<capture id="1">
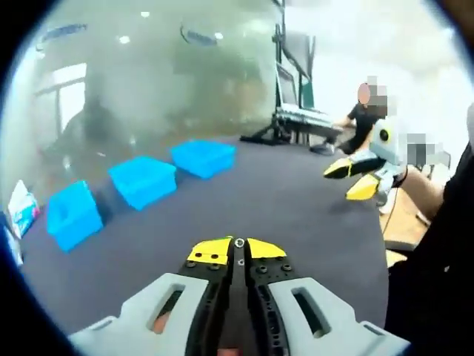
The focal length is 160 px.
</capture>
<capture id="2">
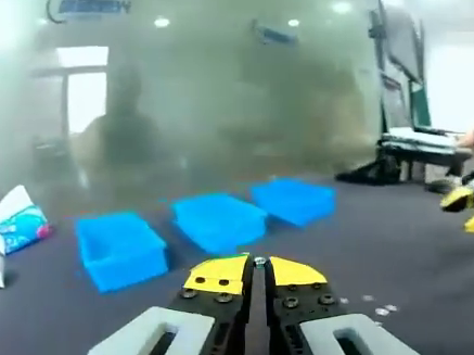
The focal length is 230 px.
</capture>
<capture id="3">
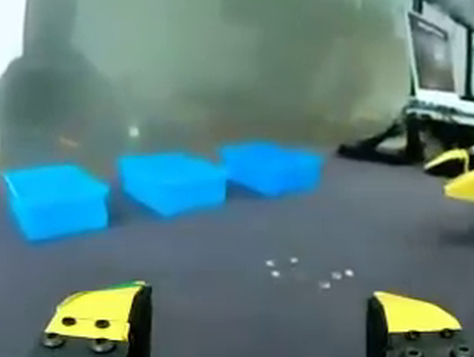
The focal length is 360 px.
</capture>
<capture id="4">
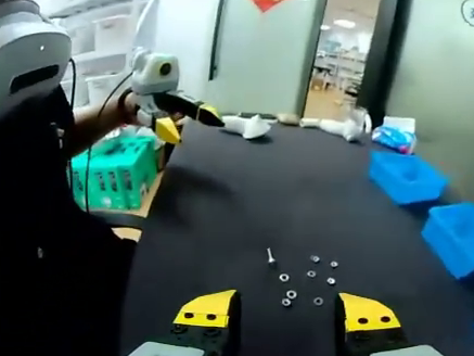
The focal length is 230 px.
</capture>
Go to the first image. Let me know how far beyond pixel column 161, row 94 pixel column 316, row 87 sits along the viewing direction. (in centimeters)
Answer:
Roughly 144.7 cm.
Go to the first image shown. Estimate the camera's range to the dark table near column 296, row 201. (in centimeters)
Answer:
Roughly 29.3 cm.
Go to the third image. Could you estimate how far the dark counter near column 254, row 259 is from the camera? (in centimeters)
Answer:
Roughly 37.0 cm.
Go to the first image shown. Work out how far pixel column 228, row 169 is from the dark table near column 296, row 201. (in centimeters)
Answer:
Roughly 21.1 cm.
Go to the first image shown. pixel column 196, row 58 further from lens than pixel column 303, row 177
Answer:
Yep.
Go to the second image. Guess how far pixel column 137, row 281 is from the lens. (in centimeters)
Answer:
Roughly 27.5 cm.
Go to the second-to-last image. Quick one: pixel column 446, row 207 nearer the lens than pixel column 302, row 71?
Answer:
Yep.
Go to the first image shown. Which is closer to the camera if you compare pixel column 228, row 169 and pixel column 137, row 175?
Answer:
Pixel column 137, row 175.
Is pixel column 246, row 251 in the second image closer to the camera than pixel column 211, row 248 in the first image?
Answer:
Nope.
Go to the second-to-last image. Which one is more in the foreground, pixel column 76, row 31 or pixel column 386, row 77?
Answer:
Pixel column 76, row 31.
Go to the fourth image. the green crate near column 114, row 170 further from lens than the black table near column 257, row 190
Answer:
Yep.
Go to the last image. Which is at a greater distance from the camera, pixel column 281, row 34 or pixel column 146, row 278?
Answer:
Pixel column 281, row 34.
